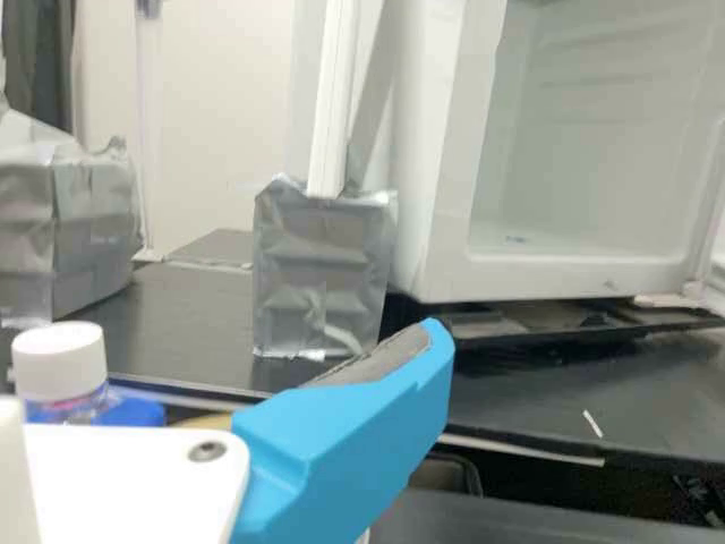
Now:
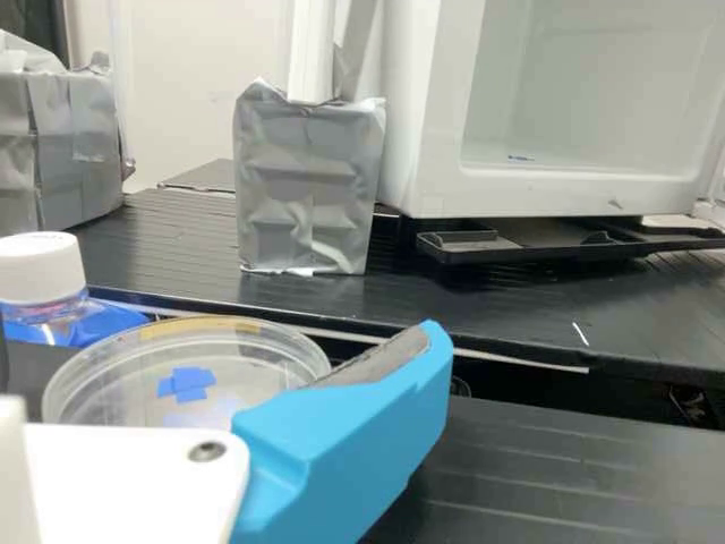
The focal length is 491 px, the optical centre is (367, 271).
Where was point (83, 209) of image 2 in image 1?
[95, 289]
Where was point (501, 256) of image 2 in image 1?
[507, 339]
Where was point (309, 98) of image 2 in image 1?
[327, 192]
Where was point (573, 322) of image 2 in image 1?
[584, 411]
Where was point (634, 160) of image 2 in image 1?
[624, 241]
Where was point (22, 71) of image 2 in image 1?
[49, 163]
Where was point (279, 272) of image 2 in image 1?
[291, 357]
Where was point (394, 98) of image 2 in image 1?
[403, 189]
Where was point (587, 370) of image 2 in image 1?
[602, 462]
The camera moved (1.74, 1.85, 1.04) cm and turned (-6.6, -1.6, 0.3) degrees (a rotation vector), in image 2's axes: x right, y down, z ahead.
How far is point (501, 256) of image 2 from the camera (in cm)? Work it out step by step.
Same point in image 1: (507, 339)
Lens distortion: small
Without the rotation = (507, 339) rotated by (6.6, 1.6, -0.3) degrees = (521, 282)
Shift in y = 282 - 256 = 26 px
Pixels from centre = 282 - 271 = 11 px
Depth = (focal length · move down - pixels from centre · move ahead) / shift = (491 · 1.85 - 11 · 1.04) / 26 = (908.35 - 11.44) / 26 = 896.91 / 26 = 34.5 cm
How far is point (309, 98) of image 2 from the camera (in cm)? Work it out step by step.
Same point in image 1: (327, 192)
Lens distortion: small
Without the rotation = (327, 192) rotated by (6.6, 1.6, -0.3) degrees = (339, 133)
Shift in y = 133 - 98 = 35 px
Pixels from centre = 133 - 271 = -138 px
Depth = (focal length · move down - pixels from centre · move ahead) / shift = (491 · 1.85 - (-138) · 1.04) / 35 = (908.35 - (-143.52)) / 35 = 1051.87 / 35 = 30.1 cm
